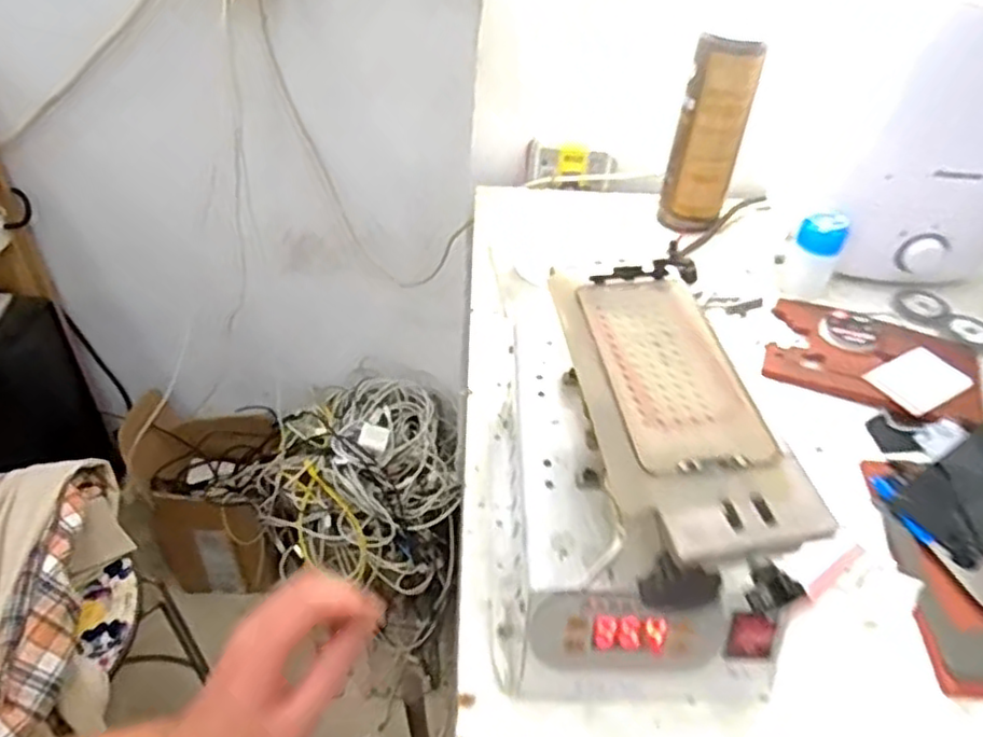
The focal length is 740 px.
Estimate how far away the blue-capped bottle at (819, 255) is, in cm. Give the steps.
Edge pixels: (832, 211), (794, 297)
True size ≈ 8.5 cm
Size in pixels = sqrt((832 - 794)^2 + (297 - 211)^2) = 94 px
Distance from the camera = focal length * true size / size in pixels = 740 * 8.5 / 94 = 66.9 cm
